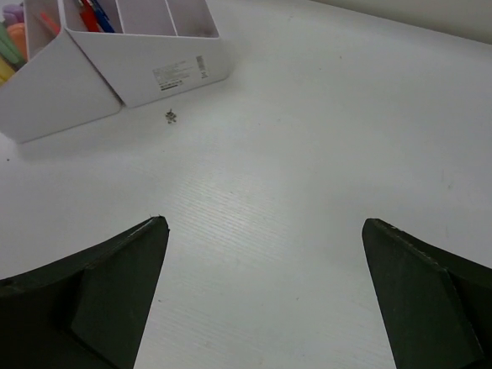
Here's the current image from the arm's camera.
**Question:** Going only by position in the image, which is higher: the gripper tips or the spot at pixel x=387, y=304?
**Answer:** The gripper tips are higher in the image.

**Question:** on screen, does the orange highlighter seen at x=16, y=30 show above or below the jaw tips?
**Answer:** The orange highlighter seen at x=16, y=30 appears above the jaw tips in the picture.

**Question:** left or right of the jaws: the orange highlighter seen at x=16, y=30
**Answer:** Looks like left.

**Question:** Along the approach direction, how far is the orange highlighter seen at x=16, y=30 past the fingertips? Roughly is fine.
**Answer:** About 10 in along the axis.

